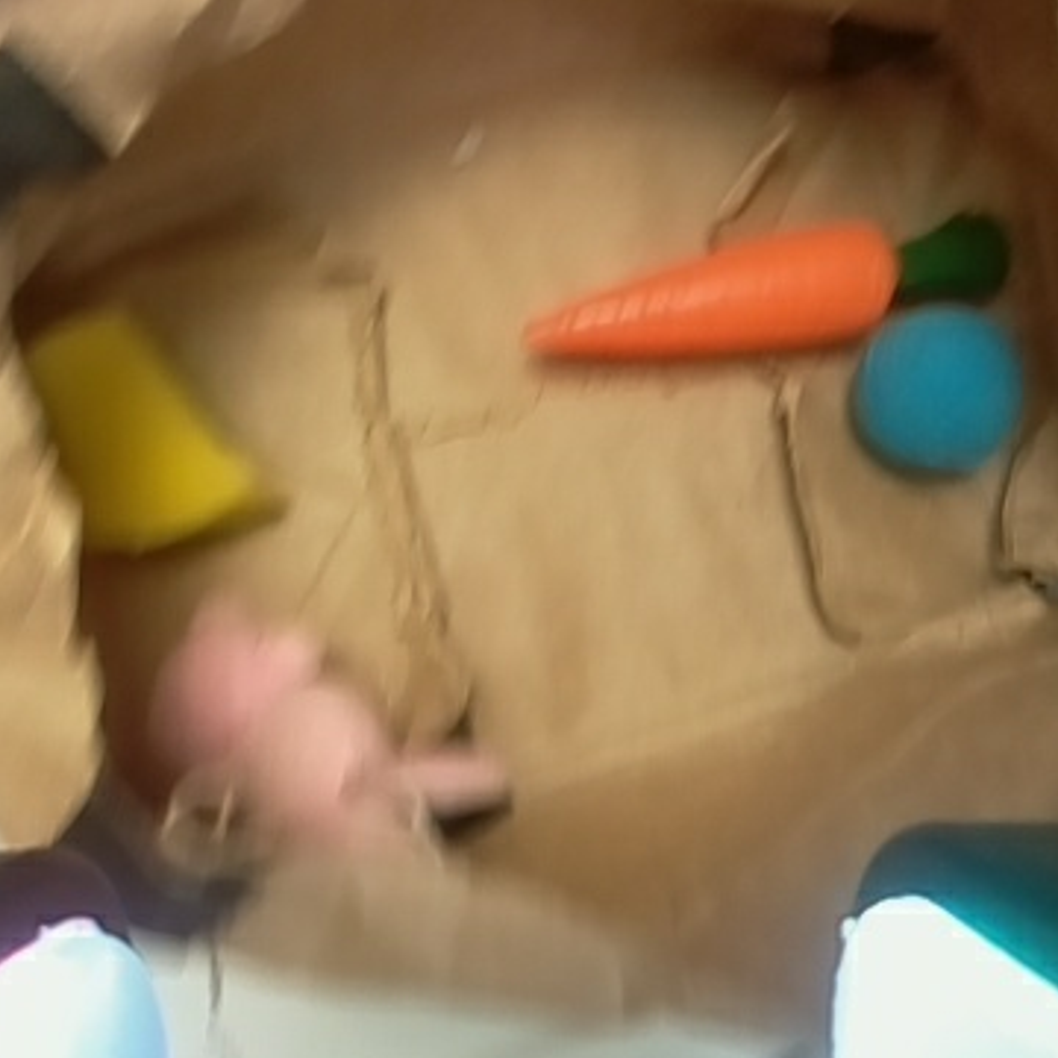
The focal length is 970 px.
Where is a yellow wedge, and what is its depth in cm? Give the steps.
Position in the image: (139, 436)
Edges: (111, 310), (189, 542)
Span in pixels = sqrt((189 - 111)^2 + (542 - 310)^2) = 245 px
Actual span ≈ 5.9 cm
Distance from the camera = focal length * actual span / span in pixels = 970 * 5.9 / 245 = 23.4 cm
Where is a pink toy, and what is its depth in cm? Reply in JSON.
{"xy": [286, 715], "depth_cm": 20.2}
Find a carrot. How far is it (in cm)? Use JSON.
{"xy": [724, 298], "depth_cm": 24.1}
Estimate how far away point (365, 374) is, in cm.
25.4
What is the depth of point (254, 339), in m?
0.26
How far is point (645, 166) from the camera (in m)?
0.26
